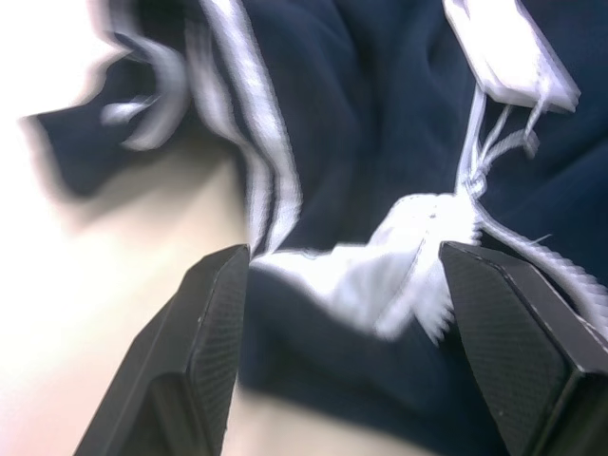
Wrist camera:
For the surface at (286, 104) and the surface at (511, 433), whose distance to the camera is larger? surface at (286, 104)
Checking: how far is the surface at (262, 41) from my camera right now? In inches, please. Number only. 5.9
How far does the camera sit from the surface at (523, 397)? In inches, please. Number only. 2.6
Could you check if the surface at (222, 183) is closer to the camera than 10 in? yes
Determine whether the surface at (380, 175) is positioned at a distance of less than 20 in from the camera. yes
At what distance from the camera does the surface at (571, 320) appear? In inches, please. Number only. 2.5
